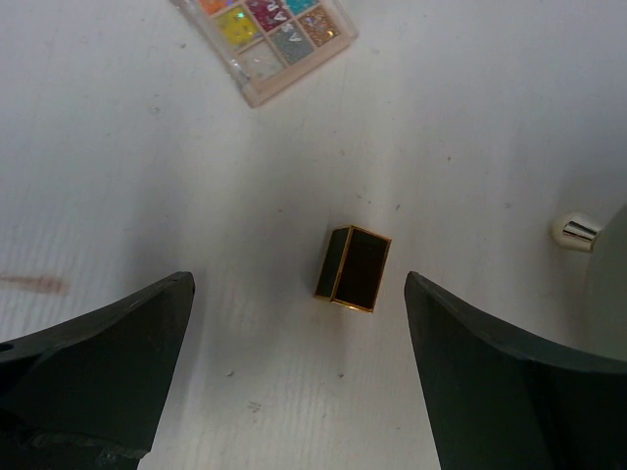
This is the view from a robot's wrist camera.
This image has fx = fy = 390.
How far is the multicoloured palette from my fingertips?
Around 12.2 cm
